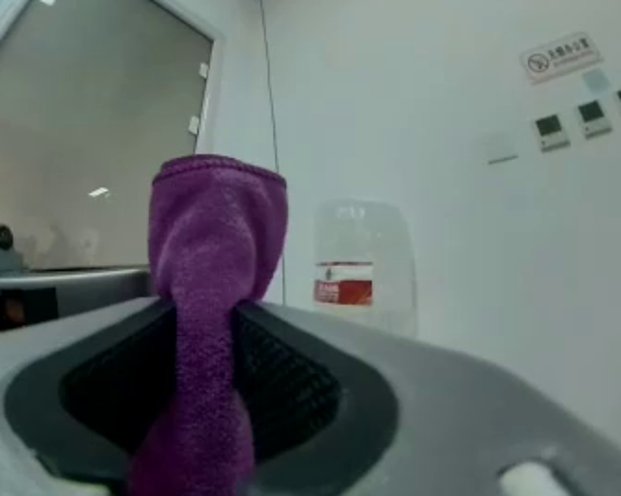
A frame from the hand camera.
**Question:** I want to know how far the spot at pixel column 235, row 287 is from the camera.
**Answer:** The depth is 106 mm.

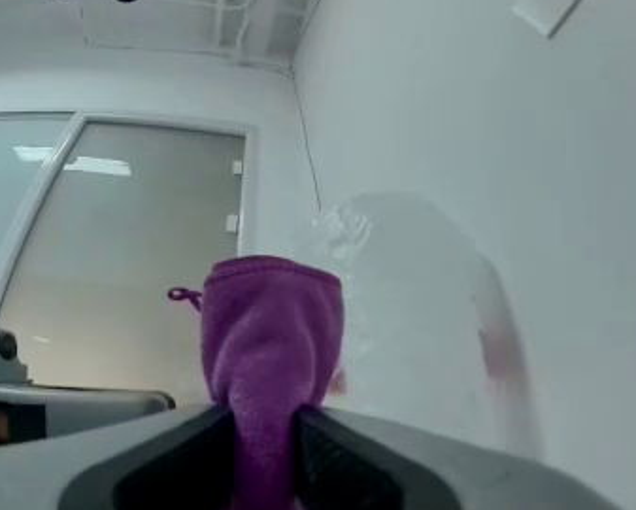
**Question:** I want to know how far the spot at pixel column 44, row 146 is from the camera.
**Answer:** The depth is 974 mm.

